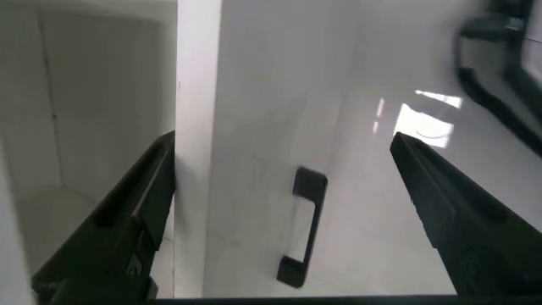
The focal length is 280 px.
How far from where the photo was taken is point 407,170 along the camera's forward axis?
107 mm

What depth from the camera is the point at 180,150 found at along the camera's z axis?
0.339 feet

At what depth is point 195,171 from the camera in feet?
0.338
